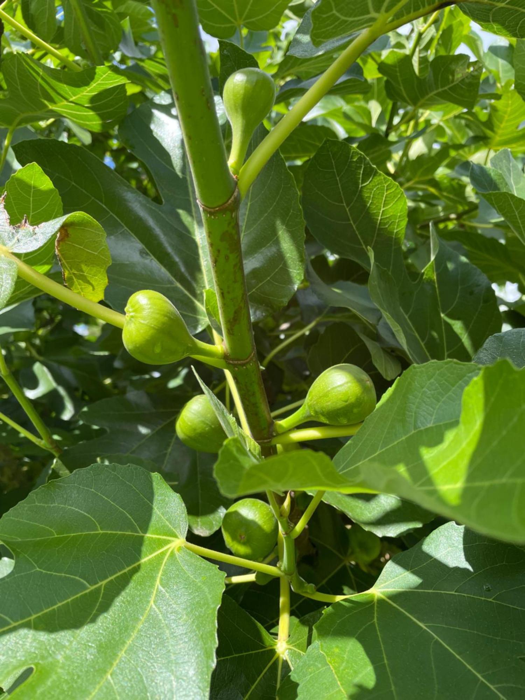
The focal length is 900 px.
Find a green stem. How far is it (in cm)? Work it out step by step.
Location: (303, 107)
Edge pixels: (238, 187), (377, 22)
Size in the image = √((377 - 238)² + (187 - 22)²) = 216 px
Real size ≈ 9.4 cm
Distance = focal length × real size / size in the image = 900 × 9.4 / 216 = 39.2 cm
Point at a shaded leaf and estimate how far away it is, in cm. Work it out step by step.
Location: (177, 220)
Edge pixels: (20, 145), (301, 277)
Size in the image = √((301 - 20)² + (277 - 145)²) = 310 px
Real size ≈ 18.8 cm
Distance = focal length × real size / size in the image = 900 × 18.8 / 310 = 54.6 cm
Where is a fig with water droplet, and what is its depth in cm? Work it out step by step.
Location: (200, 425)
Edge pixels: (189, 399), (210, 452)
Size in the image = √((210 - 189)² + (452 - 399)²) = 57 px
Real size ≈ 3.0 cm
Distance = focal length × real size / size in the image = 900 × 3.0 / 57 = 47.4 cm
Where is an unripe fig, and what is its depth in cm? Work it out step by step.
Location: (246, 108)
Edge pixels: (233, 173), (254, 68)
Size in the image = √((254 - 233)² + (173 - 68)²) = 107 px
Real size ≈ 4.7 cm
Distance = focal length × real size / size in the image = 900 × 4.7 / 107 = 39.5 cm
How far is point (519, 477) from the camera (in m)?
0.313
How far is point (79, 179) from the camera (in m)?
0.538
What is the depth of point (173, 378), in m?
0.728
